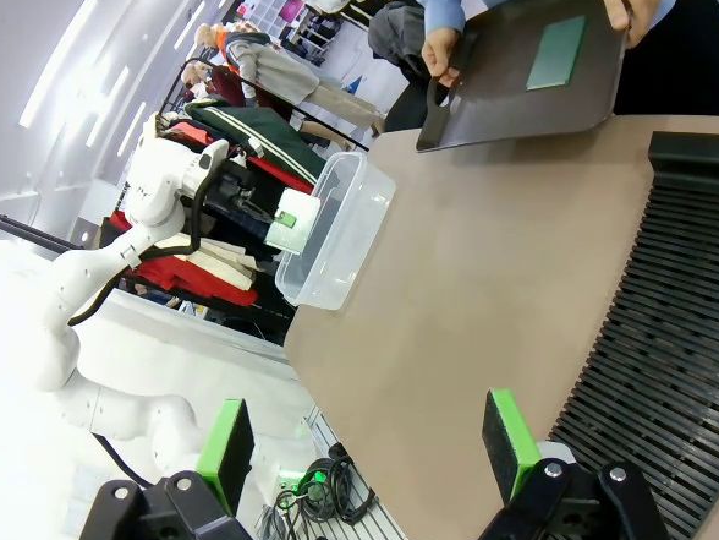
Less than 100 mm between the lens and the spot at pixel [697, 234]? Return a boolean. False
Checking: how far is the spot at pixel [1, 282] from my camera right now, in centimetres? 107.5 cm or so.
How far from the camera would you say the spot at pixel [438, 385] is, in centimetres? That's 57.5 cm.
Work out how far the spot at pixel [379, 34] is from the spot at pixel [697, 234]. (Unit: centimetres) I'd say 201.9 cm.
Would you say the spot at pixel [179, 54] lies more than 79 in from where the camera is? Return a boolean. True
